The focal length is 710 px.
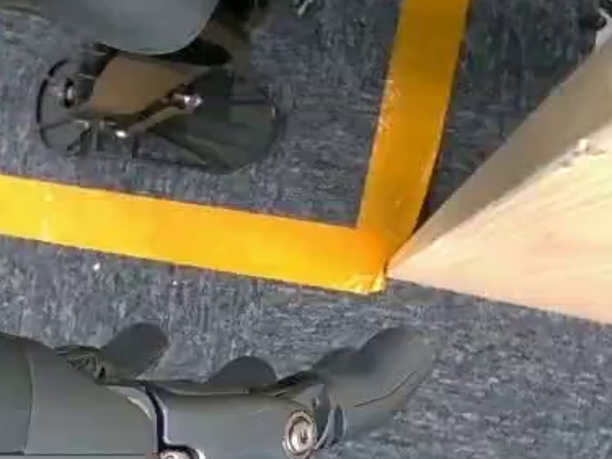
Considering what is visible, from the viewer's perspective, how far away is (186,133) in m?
0.601

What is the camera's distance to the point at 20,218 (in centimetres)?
62.3

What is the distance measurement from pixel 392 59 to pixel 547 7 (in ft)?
0.439

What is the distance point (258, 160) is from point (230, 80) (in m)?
0.072

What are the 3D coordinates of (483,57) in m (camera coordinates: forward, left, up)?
(0.618, -0.148, 0.144)

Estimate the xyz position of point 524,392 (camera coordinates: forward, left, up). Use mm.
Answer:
(608, -182, -138)

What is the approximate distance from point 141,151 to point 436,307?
28.9 centimetres

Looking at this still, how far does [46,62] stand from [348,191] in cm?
29.8

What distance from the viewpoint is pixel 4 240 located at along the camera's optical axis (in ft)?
2.038

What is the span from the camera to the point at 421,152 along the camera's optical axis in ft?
2.027

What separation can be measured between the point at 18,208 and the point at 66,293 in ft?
0.294

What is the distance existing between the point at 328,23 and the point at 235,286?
243mm

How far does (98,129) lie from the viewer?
0.616 meters

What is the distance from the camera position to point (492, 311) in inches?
24.09

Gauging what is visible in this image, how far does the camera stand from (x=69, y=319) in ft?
2.021

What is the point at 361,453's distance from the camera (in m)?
0.608

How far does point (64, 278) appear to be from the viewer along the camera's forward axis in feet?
2.029

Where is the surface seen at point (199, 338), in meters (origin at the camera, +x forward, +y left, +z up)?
(0.614, 0.094, -0.097)
